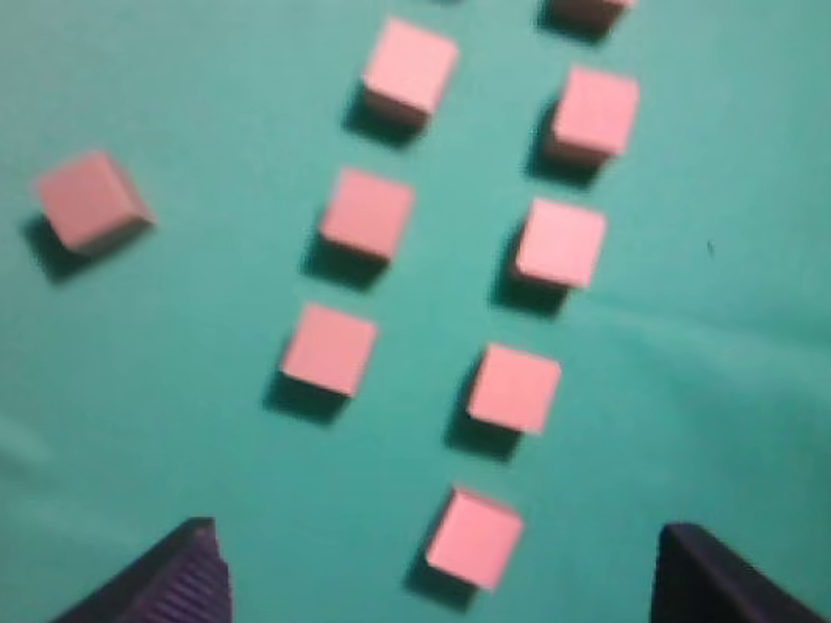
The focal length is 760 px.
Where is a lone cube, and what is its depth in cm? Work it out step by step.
Location: (91, 202)
Opposite edges: (52, 228), (130, 180)
Apparent span = sqrt((130 - 52)^2 + (228 - 180)^2) = 92 px
Actual span: about 3.6 cm
Distance = focal length * actual span / apparent span = 760 * 3.6 / 92 = 29.7 cm
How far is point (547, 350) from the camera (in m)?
0.339
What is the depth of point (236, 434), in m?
0.329
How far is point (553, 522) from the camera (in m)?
0.337
